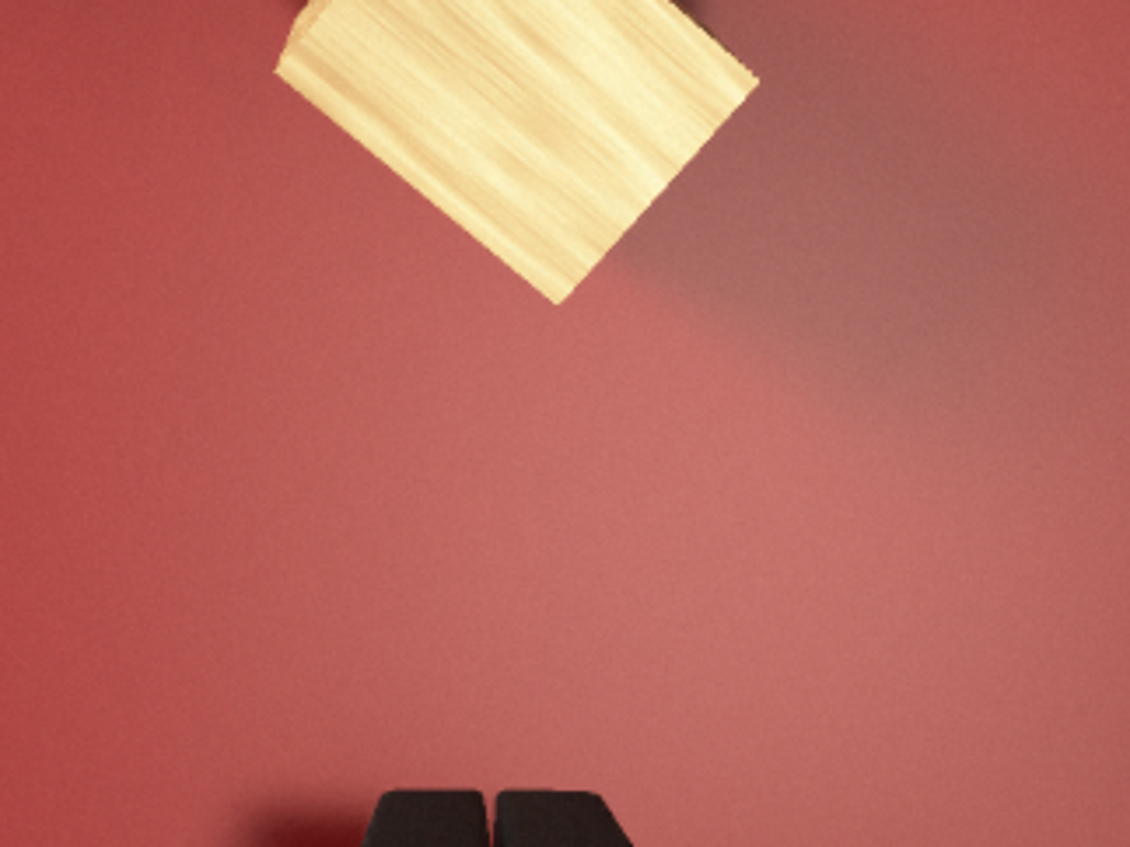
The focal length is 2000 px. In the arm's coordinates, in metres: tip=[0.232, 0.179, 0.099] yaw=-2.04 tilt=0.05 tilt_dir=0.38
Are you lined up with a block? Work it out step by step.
Block: at (512, 61)
Where the gripper would land: (452, 284)
Error right in the picture: about 0.005 m
Error up in the picture: about 0.035 m
Picture right, in the arm's axes = (cos(yaw), sin(yaw)) = (cos(-2.04), sin(-2.04)) = (-0.452, -0.892)
Picture up, in the arm's axes = (-sin(yaw), cos(yaw)) = (0.892, -0.452)
Move = error right * picture right + error up * picture up = 0.005 * (-0.452, -0.892) + 0.035 * (0.892, -0.452) = (0.029, -0.020) m
New position = tip + move = (0.232, 0.179) + (0.029, -0.020) = (0.261, 0.159) m
Length of the move = sqrt(0.029^2 + (-0.020)^2) = 0.035 m
Lined up (within 0.02 m)? 0.035 >= 0.02, so no
